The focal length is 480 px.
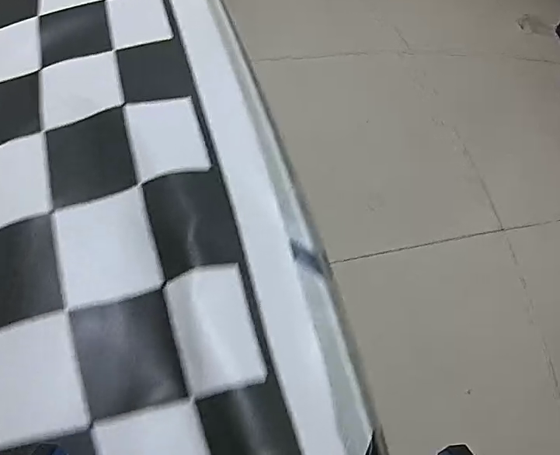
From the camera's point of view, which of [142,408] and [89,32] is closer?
[142,408]

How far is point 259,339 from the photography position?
17.5cm

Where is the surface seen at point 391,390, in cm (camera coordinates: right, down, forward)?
(22.5, 31.8, 89.7)

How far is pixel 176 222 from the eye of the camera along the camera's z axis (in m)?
0.19

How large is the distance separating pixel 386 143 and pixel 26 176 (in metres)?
1.05

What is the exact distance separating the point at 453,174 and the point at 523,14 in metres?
1.03

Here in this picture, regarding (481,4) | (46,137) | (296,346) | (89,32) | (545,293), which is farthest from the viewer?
(481,4)

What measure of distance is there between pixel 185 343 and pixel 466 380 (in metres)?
0.91

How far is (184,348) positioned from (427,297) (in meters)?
0.90

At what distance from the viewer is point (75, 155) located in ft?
0.66

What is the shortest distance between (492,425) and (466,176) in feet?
1.98

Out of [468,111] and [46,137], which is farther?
[468,111]

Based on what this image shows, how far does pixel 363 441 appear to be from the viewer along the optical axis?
168 millimetres

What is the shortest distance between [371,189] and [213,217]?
36.62 inches

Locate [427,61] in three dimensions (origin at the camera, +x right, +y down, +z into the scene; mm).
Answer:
(437, -509, 1333)

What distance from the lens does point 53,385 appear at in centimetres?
15.7

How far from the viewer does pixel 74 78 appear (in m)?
0.22

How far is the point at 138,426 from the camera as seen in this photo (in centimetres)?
15.6

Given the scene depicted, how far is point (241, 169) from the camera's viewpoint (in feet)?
0.68

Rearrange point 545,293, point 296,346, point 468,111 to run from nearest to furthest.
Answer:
1. point 296,346
2. point 545,293
3. point 468,111

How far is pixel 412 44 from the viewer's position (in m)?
1.36

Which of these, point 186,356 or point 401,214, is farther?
point 401,214

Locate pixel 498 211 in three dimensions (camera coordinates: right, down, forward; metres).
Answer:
(0.544, -0.058, 1.118)
